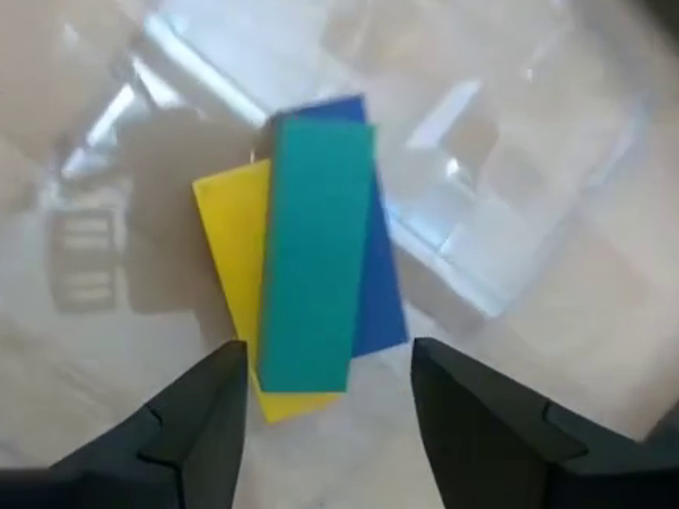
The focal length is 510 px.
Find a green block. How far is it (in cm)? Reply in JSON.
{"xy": [323, 153], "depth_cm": 13.8}
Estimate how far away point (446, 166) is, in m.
0.17
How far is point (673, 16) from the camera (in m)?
0.17
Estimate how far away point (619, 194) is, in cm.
18.5
